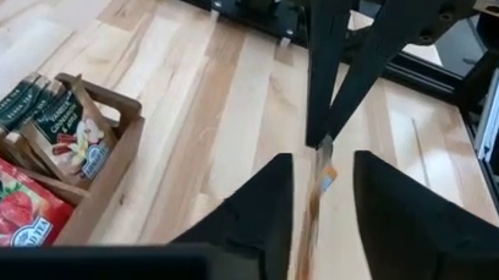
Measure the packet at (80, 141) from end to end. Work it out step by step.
Real size ≈ 5.6 cm
Opposite edges: (50, 107), (101, 164)
Size in the image = √((101 − 50)² + (164 − 107)²) = 76 px
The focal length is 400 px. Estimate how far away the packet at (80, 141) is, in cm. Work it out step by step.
Depth = focal length × real size ÷ size in the image = 400 × 5.6 ÷ 76 = 29.5 cm
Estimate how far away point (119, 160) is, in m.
0.299
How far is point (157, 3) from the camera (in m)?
0.533
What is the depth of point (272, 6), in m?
0.572
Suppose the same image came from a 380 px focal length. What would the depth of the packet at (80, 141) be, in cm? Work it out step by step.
Depth = focal length × real size ÷ size in the image = 380 × 5.6 ÷ 76 = 28.0 cm
